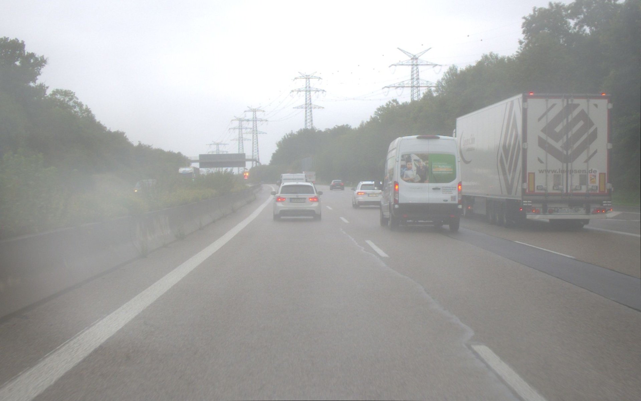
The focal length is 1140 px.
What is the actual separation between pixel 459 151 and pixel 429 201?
62.8 inches

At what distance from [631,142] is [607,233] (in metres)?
2.58

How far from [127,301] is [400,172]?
18.3 meters

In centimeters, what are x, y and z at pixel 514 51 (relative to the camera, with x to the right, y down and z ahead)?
(546, -402, 3187)

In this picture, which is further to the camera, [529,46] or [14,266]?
[529,46]

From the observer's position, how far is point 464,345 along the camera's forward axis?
10.7 m

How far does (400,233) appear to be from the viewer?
3144 centimetres

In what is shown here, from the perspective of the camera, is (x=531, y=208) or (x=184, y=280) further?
(x=531, y=208)

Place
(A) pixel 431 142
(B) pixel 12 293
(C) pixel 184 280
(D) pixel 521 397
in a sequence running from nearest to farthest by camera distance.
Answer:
(D) pixel 521 397
(B) pixel 12 293
(C) pixel 184 280
(A) pixel 431 142

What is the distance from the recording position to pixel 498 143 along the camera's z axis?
32051 millimetres

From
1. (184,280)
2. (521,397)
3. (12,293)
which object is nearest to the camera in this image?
(521,397)

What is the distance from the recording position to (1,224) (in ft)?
40.5

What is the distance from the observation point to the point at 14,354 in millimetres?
10058

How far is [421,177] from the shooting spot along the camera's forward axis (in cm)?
3133

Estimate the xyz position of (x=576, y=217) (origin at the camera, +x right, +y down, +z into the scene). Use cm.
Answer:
(719, 57, 3192)

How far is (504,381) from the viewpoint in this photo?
874 cm

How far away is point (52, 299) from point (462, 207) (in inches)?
754

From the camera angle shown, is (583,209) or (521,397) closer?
(521,397)

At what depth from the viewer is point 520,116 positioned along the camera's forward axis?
31925 millimetres

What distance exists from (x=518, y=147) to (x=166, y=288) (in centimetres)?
2111

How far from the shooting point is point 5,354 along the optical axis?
33.1 ft

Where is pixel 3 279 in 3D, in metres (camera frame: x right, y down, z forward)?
(-3.32, 0.87, 12.04)

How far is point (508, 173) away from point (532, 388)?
24164 millimetres
